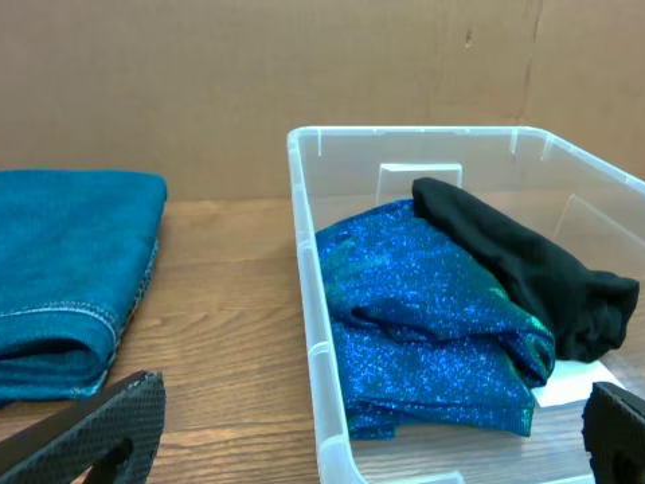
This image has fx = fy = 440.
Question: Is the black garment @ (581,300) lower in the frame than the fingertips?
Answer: no

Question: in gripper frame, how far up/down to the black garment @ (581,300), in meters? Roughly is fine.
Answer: 0.10 down

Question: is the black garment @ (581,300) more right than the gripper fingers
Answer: yes

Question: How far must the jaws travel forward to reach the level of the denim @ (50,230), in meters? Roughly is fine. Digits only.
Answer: 0.28

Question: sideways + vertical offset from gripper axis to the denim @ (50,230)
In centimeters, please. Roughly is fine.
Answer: 29 left, then 9 down

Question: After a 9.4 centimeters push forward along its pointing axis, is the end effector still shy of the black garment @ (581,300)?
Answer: yes

